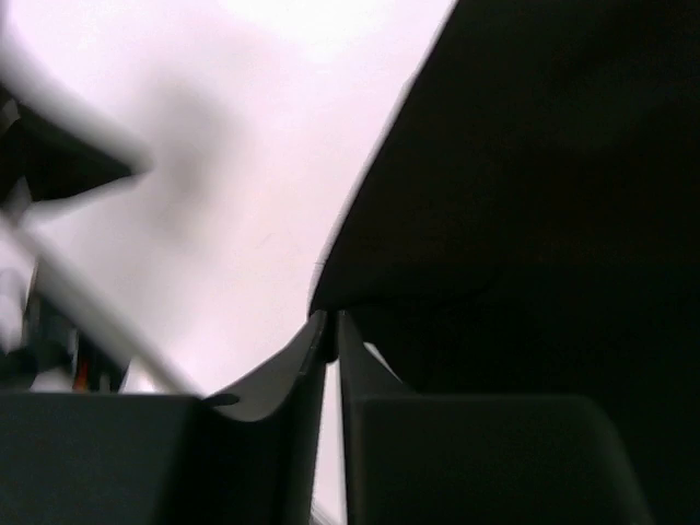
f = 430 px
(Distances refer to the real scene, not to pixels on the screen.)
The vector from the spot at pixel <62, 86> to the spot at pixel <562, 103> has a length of 51.6 cm.
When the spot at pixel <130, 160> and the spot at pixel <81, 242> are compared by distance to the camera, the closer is the spot at pixel <130, 160>.
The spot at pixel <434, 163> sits 28.3 cm from the camera.
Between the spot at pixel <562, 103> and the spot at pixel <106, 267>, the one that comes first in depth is the spot at pixel <562, 103>.
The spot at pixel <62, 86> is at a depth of 47.9 cm.
